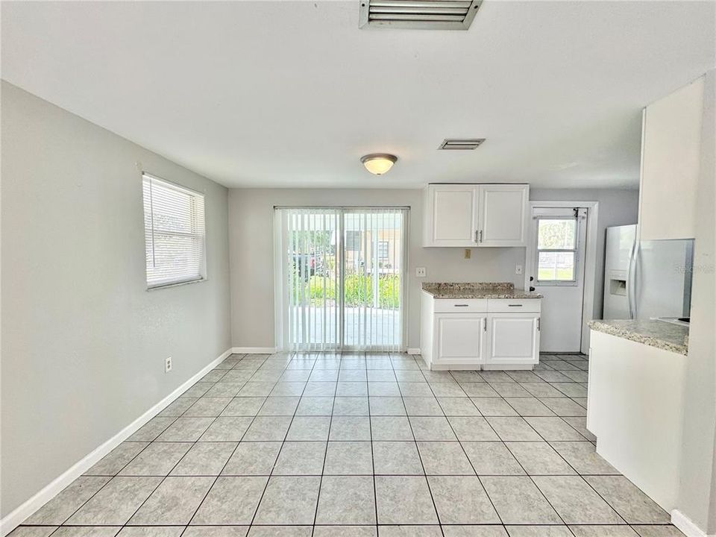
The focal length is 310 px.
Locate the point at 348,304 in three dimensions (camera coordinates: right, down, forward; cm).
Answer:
(-13, 49, 425)

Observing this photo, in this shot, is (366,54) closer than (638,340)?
Yes

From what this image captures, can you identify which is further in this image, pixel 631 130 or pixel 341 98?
pixel 631 130

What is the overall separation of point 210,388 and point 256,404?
2.16 ft

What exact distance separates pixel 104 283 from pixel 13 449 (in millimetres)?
976

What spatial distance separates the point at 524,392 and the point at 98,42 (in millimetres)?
3948

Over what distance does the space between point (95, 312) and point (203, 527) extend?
57.7 inches

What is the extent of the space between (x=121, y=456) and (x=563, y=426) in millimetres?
3280

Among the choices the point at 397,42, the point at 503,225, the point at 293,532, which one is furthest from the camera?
the point at 503,225

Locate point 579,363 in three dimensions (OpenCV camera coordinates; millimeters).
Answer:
(2790, 1200, 3963)

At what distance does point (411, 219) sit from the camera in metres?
4.16

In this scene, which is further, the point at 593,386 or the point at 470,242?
the point at 470,242

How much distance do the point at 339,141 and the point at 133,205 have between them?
1651 mm

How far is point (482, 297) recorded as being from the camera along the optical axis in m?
3.66

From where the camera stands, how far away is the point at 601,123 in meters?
2.00

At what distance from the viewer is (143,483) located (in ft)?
6.19

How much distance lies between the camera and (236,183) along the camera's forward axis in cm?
384

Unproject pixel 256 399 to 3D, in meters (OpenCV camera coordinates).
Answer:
(-0.96, 1.24, 2.97)

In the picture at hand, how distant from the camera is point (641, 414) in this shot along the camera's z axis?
1807 millimetres

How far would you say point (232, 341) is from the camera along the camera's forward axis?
4.30 metres

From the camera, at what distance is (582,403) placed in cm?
292

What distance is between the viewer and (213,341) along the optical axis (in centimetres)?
377

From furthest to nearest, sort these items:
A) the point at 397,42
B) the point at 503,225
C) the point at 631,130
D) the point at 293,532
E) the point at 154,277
the point at 503,225 > the point at 154,277 > the point at 631,130 > the point at 293,532 > the point at 397,42
